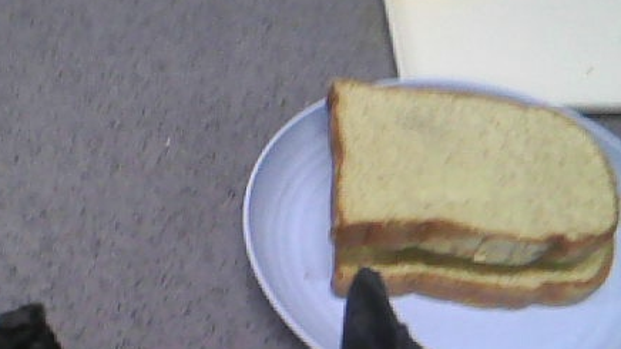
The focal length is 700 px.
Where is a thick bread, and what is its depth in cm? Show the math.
Position in the image: (483, 178)
Edges: (333, 162), (616, 193)
Size in pixels = sqrt((616 - 333)^2 + (193 - 162)^2) = 285 px
Actual size: about 13.9 cm
Distance from the camera = focal length * actual size / size in pixels = 700 * 13.9 / 285 = 34.1 cm
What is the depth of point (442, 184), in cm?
34.5
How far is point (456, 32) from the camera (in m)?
0.509
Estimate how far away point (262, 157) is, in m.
0.401
